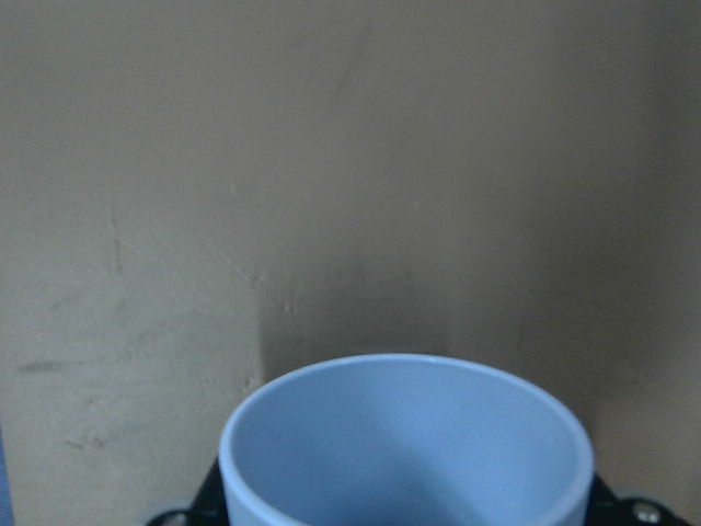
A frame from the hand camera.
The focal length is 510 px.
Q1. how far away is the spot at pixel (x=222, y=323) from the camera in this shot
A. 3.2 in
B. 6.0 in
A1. B

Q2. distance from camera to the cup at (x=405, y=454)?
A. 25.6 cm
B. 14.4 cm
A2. B

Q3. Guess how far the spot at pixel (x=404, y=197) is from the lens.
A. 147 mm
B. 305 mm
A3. A

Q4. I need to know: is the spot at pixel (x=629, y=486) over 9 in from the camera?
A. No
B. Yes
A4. A

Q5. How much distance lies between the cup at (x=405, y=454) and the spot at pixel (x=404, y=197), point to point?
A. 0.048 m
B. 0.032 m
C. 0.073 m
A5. C

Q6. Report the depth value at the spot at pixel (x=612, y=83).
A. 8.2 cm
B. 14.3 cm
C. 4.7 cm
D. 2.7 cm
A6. B

